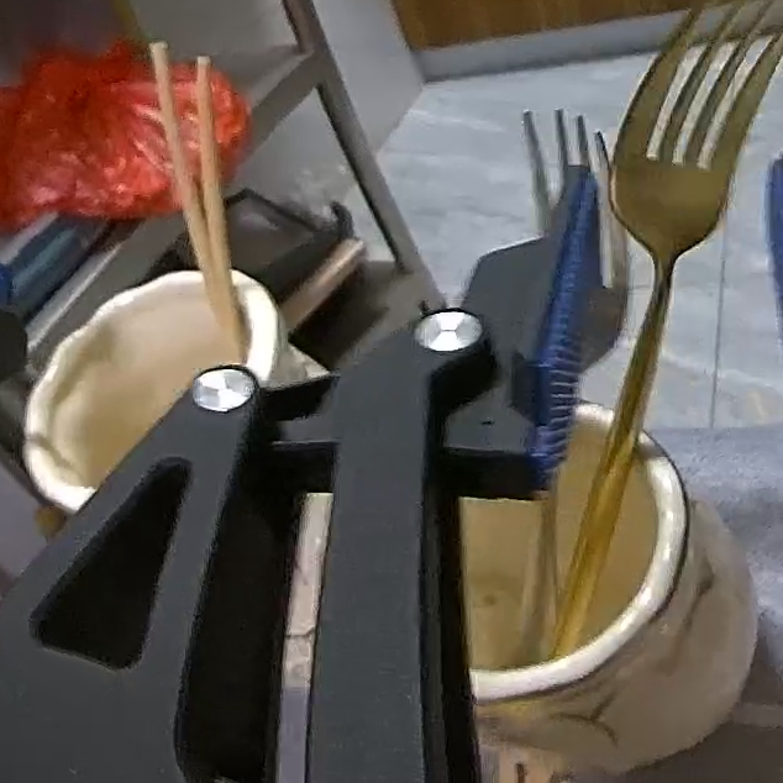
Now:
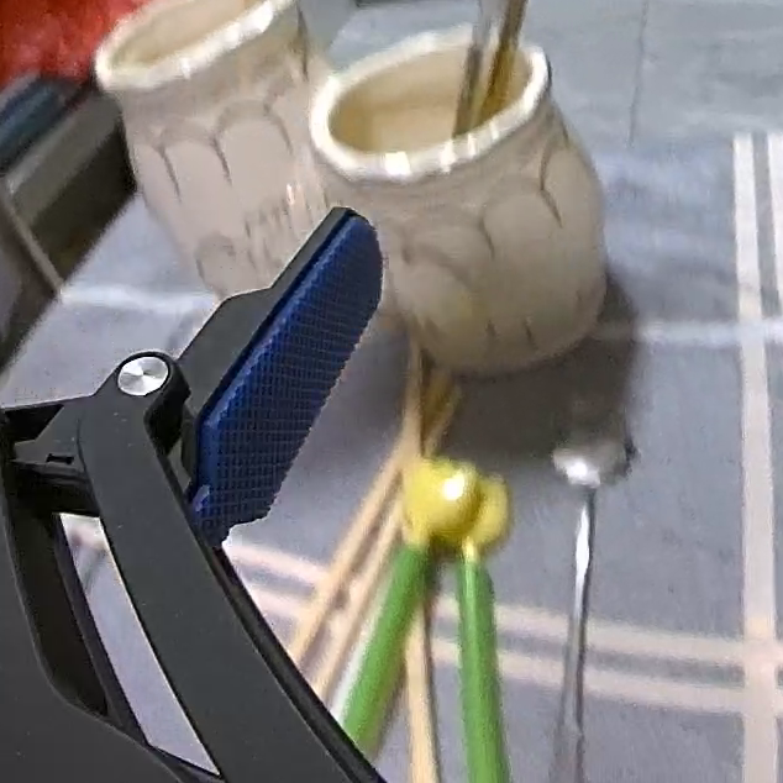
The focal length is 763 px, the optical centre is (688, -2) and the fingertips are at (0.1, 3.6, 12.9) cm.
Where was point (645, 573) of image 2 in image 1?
out of view
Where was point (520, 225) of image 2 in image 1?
[658, 711]
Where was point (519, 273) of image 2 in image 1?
[644, 739]
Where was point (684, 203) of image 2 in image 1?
out of view
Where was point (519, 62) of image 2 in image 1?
[644, 496]
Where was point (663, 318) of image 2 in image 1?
out of view
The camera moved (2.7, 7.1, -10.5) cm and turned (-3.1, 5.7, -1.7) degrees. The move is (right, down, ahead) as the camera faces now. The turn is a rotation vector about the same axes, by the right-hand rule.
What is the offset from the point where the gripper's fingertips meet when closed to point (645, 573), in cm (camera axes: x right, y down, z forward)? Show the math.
In image 1: out of view, so can't triangulate
Depth by eye ≈ 16.8 cm
Right of the camera ≈ -1.2 cm
Down from the camera ≈ 16.1 cm
From the fingertips = (right, down, depth) - fingertips = (-1.2, 16.1, 16.8) - (0.1, 3.6, 12.9) = (-1.3, 12.5, 3.9) cm
If I closed now, would that point be between the fingertips? no
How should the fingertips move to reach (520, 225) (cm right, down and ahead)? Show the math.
In image 1: (658, 711)
Lens distortion: too large to triangulate
Depth by eye ≈ 21.5 cm
Right of the camera ≈ -5.0 cm
Down from the camera ≈ 6.7 cm
From the fingertips = (right, down, depth) - fingertips = (-5.0, 6.7, 21.5) - (0.1, 3.6, 12.9) = (-5.1, 3.1, 8.6) cm
If I closed now, would that point be between the fingertips? no
